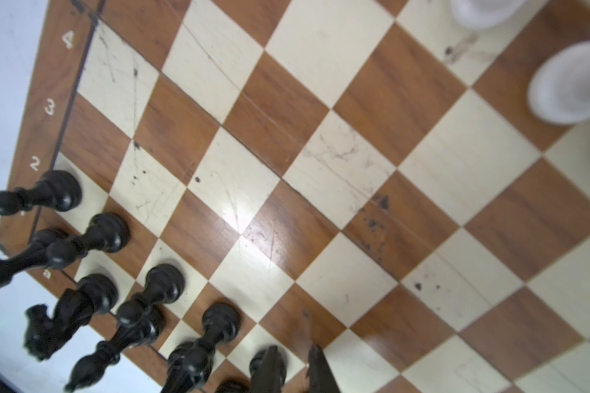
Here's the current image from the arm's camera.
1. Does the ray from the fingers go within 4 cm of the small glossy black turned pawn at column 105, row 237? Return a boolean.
False
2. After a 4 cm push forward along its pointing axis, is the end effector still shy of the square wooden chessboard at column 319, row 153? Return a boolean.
False
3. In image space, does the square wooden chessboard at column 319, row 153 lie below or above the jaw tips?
Above
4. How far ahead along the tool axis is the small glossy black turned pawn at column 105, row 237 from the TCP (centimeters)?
2.3
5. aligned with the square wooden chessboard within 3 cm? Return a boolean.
False
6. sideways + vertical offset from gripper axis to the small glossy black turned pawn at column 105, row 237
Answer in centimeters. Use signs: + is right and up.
(-7.1, 3.6)
